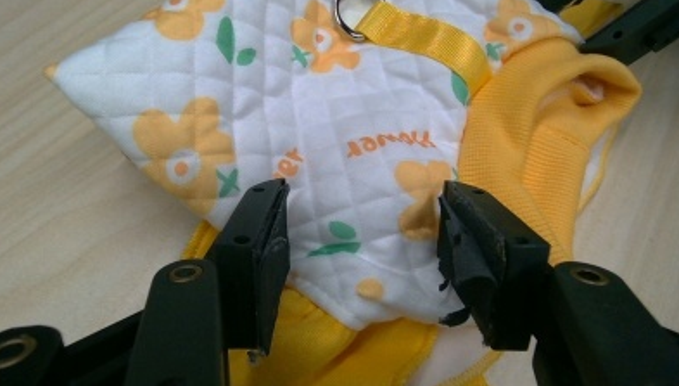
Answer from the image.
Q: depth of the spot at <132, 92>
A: 9.4 centimeters
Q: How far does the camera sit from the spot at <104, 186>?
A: 12.8 centimeters
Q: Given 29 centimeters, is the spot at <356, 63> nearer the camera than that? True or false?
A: True
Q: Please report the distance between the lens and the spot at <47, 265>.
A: 11.4 centimeters
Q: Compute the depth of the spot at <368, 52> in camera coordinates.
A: 13.0 centimeters
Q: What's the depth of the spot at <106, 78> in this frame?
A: 9.3 centimeters
